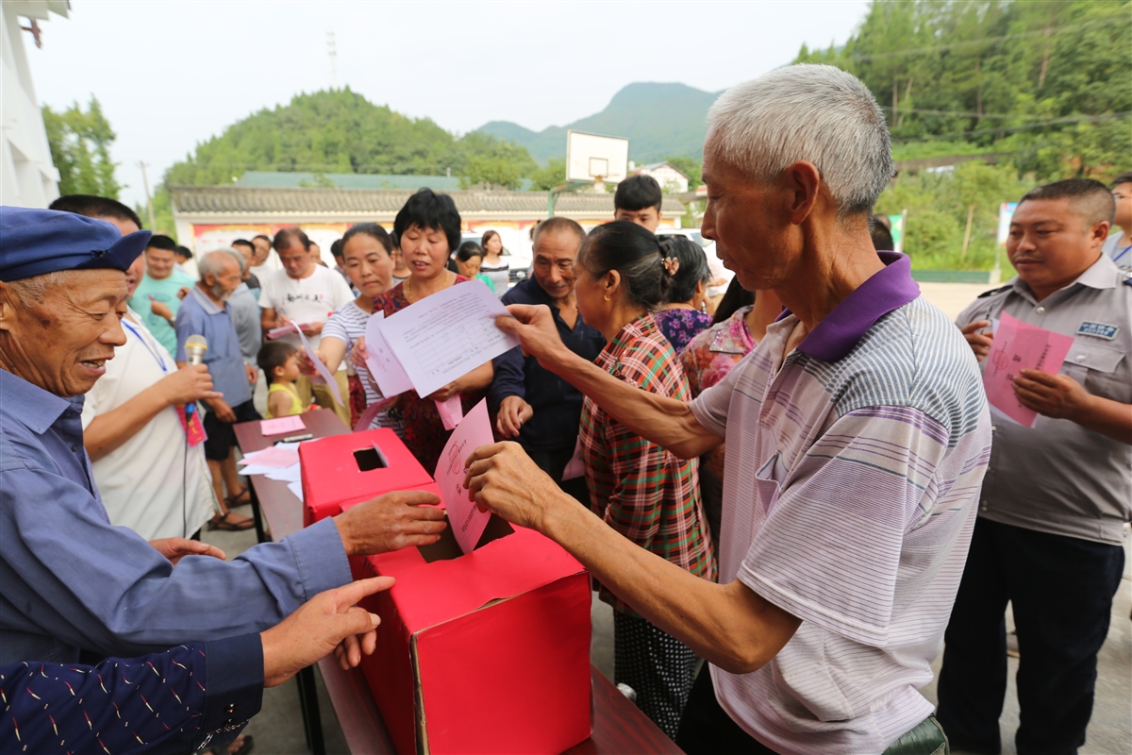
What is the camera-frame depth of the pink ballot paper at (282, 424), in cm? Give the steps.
Edges: (261, 430), (304, 423)
Actual span parallel to the image plane: about 22.9 cm
Apparent span = sqrt((304 - 261)^2 + (430 - 423)^2) = 44 px
Focal length: about 570 px
Depth = focal length * actual span / apparent span = 570 * 22.9 / 44 = 296.7 cm
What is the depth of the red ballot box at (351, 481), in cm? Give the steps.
Edges: (304, 521), (433, 478)
Actual span parallel to the image plane: about 30.0 cm
Apparent span = sqrt((433 - 304)^2 + (521 - 478)^2) = 136 px
Depth = focal length * actual span / apparent span = 570 * 30.0 / 136 = 125.7 cm
